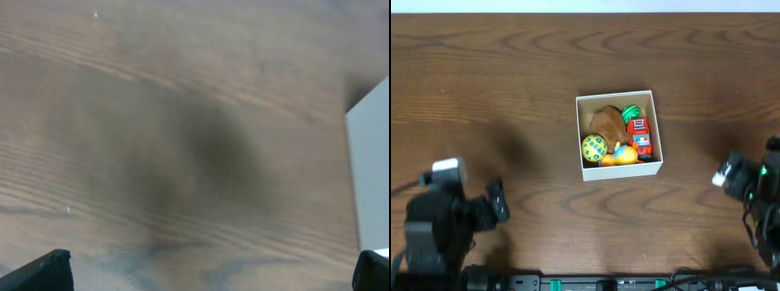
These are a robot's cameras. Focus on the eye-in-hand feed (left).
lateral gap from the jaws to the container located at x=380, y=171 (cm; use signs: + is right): 18.1
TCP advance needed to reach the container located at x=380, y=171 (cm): 20.6
